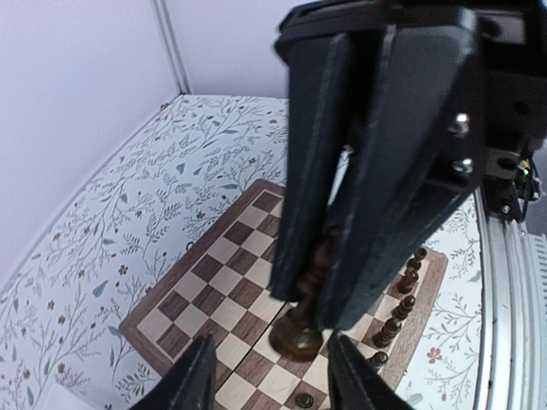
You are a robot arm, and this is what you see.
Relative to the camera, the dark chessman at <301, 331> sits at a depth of 0.077 m.
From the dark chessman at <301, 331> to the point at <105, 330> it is 0.348 m.
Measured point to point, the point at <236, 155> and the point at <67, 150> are 0.357 m apart.
